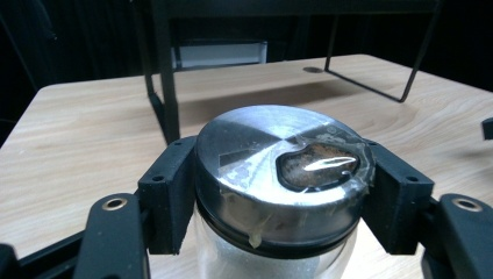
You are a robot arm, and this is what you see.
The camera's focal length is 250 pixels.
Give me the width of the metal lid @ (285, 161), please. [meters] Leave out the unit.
0.049

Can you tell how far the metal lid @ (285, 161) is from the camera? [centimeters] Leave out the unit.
7.6

